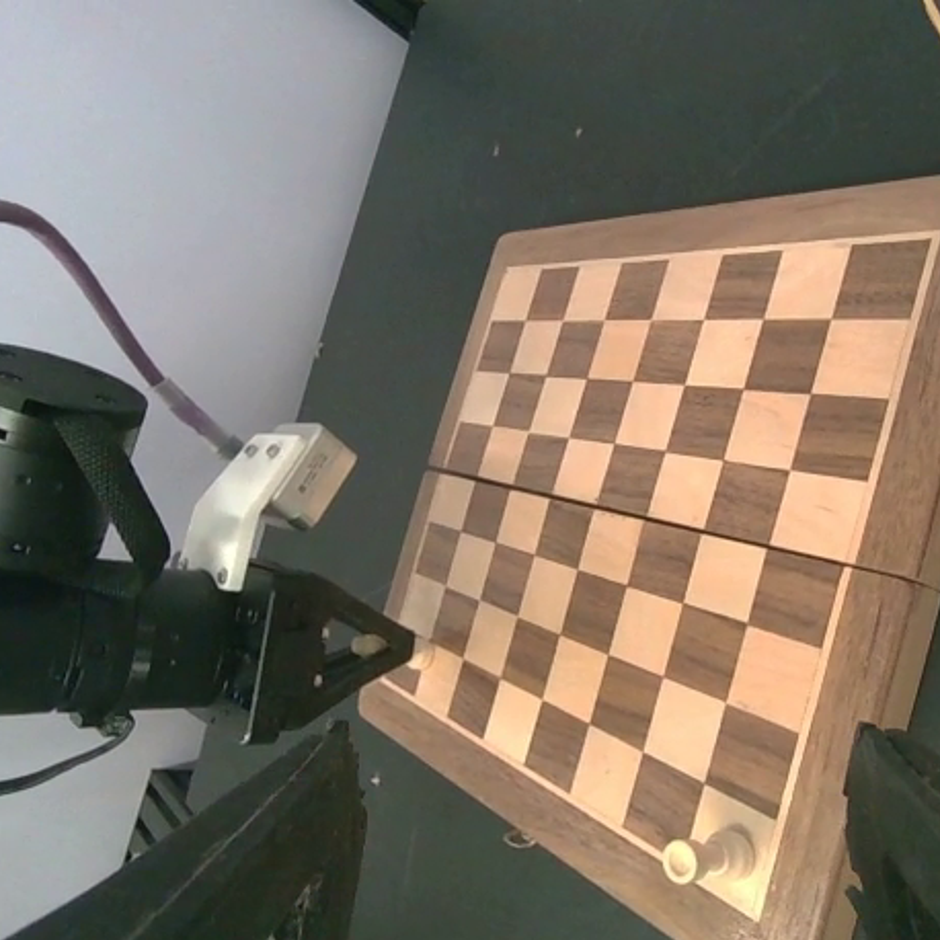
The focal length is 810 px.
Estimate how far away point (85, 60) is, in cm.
60.0
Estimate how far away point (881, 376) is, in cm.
27.9
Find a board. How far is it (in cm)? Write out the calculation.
Position in the image: (678, 549)
Endpoints: (589, 877), (771, 199)
Size in the image = √((771 − 589)² + (877 − 199)²) = 702 px
Real size ≈ 28.4 cm
Depth = focal length × real size / size in the image = 810 × 28.4 / 702 = 32.8 cm
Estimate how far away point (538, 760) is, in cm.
34.7
